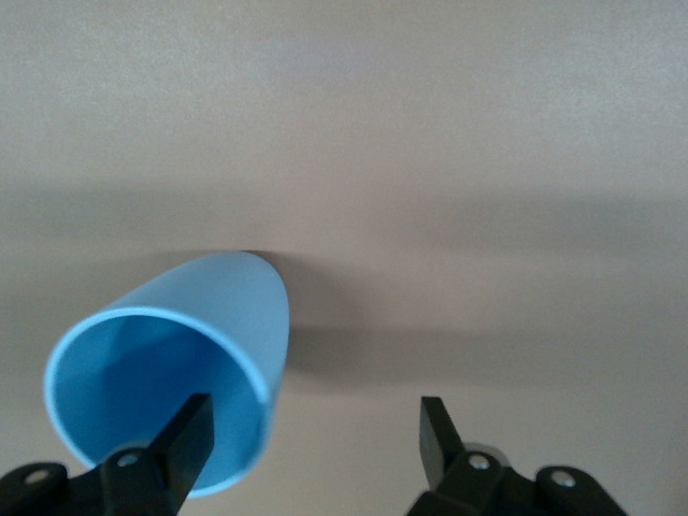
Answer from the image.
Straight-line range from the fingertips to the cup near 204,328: 6.0 centimeters.
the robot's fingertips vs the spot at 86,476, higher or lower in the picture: Higher.
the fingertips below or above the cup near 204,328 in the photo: Below.
